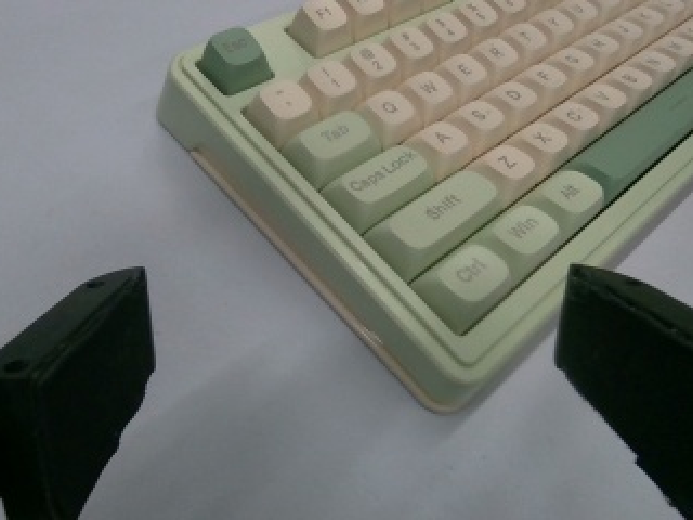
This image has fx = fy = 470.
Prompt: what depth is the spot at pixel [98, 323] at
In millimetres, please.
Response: Close to 69 mm.

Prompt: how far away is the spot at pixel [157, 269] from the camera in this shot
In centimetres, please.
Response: Somewhere near 14.4 cm.

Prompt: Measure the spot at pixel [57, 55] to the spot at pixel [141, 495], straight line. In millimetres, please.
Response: Estimated: 187 mm.

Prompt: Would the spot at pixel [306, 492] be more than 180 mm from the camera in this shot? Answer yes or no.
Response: no

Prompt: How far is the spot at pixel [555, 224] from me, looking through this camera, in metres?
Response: The camera is 0.139 m from the spot at pixel [555, 224].

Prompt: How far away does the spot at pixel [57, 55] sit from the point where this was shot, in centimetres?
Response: Estimated at 19.5 cm.

